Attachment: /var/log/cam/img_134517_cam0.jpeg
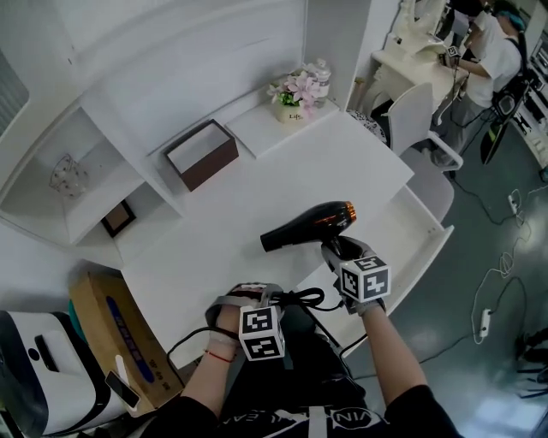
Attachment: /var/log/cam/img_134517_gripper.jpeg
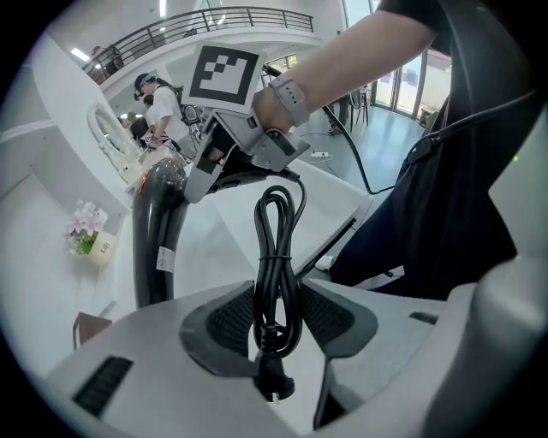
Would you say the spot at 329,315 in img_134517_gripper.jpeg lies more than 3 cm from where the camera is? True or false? true
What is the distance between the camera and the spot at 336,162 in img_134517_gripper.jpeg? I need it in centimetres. 148.3
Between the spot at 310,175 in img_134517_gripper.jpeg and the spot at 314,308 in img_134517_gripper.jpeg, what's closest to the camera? spot at 314,308 in img_134517_gripper.jpeg
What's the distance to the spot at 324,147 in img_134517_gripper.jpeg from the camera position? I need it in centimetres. 170.4
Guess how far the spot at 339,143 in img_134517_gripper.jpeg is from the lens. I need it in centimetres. 171.6
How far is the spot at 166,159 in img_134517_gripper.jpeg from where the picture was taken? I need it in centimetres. 17.2
